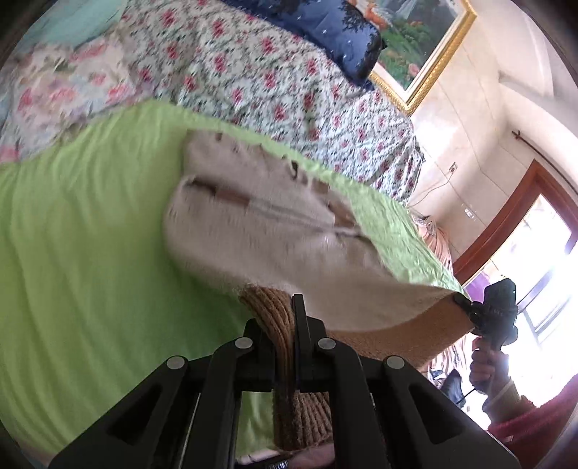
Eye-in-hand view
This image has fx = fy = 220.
Query: Distance of point (403, 92) from the lens (cm)? A rough figure will do.
Result: 84
Query: How much distance lies between point (273, 200) and point (393, 116), point to point (cm)? A rough figure will do.
Result: 76
Query: Give a pixel on a brown ribbed hem, and its distance along the optical axis in cm.
Result: (278, 318), 9 cm
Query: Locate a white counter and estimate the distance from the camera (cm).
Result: Can't see any white counter
